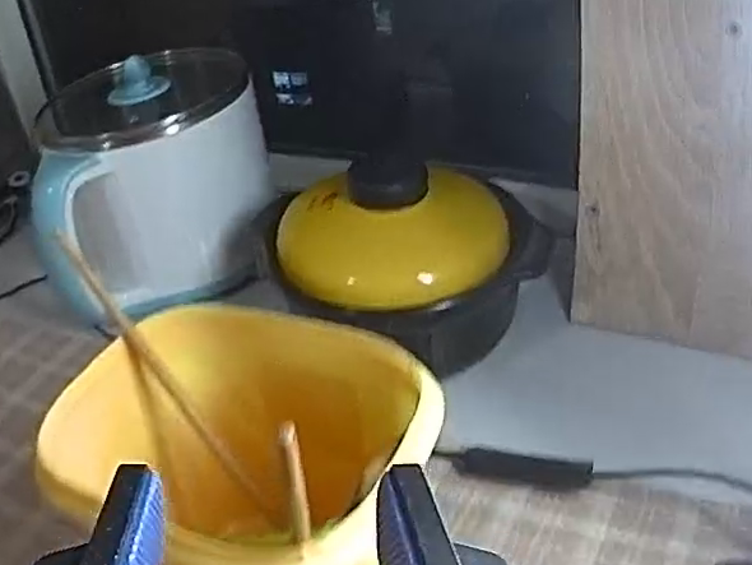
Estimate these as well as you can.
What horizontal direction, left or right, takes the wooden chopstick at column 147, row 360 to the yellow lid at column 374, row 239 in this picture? Right
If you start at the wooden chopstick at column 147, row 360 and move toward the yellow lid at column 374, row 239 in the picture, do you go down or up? Up
